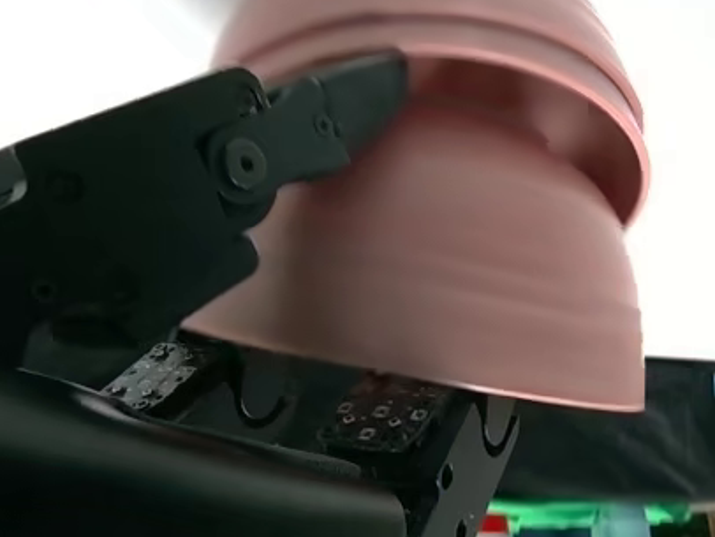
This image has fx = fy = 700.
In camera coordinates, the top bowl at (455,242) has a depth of 13 cm.
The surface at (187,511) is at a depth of 7 cm.
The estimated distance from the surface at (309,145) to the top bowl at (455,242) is 3 cm.
